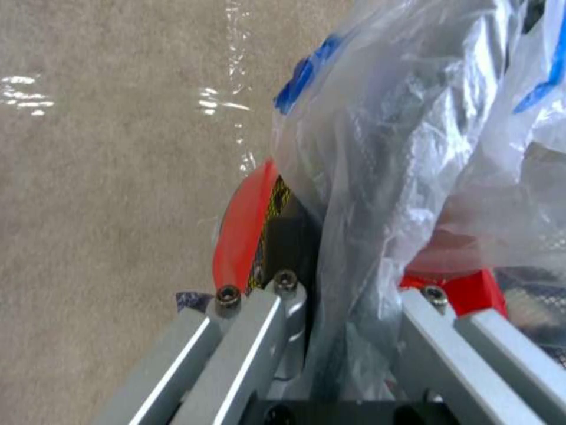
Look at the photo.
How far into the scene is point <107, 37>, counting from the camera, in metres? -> Roughly 0.394 metres.
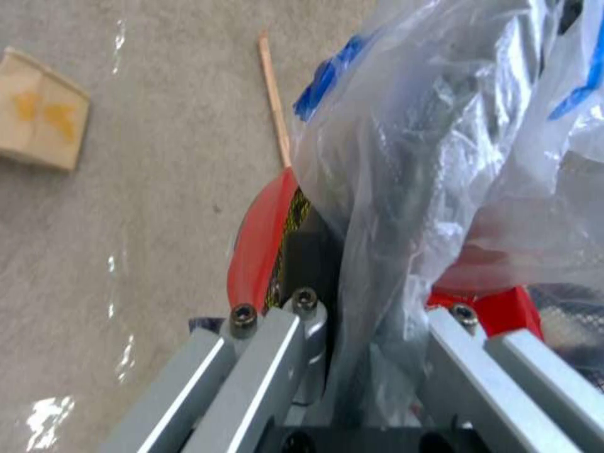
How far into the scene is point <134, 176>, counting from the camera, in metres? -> Roughly 0.436 metres.
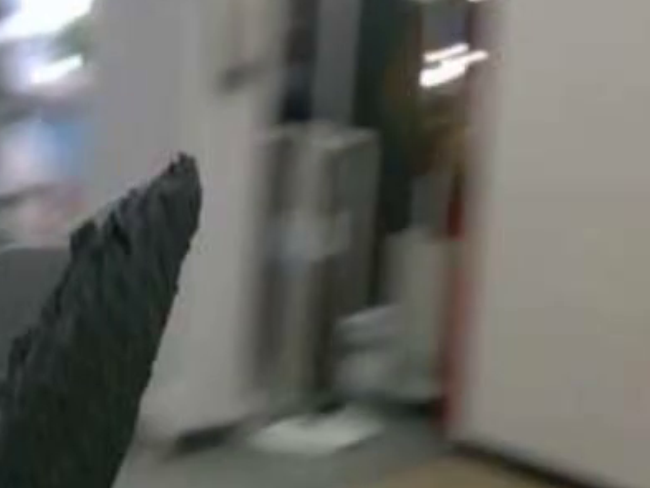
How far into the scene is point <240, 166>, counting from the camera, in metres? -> Roughly 2.319 metres.
